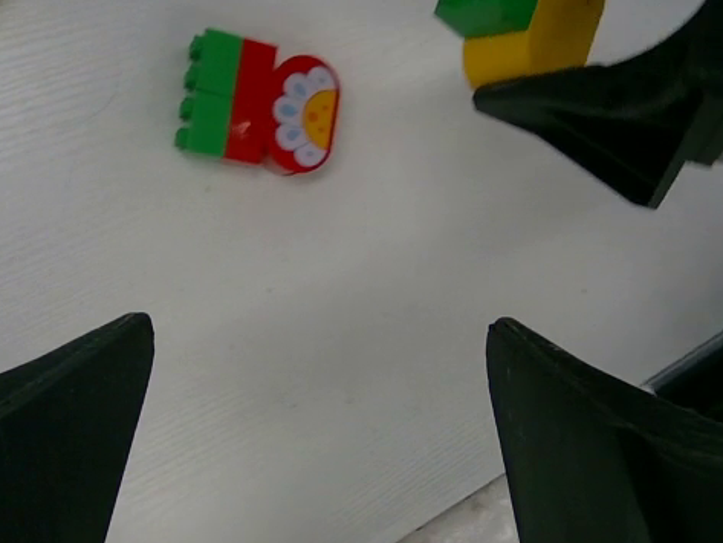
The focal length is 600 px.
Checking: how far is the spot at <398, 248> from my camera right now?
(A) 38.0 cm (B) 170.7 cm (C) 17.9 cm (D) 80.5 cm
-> A
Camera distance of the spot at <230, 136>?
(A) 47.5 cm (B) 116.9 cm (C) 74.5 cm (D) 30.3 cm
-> D
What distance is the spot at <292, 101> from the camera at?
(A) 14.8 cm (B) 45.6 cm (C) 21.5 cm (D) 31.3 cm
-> D
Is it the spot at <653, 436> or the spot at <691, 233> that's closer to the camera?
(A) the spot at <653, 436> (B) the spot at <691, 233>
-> A
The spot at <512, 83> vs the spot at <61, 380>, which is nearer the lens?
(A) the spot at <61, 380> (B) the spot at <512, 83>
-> A
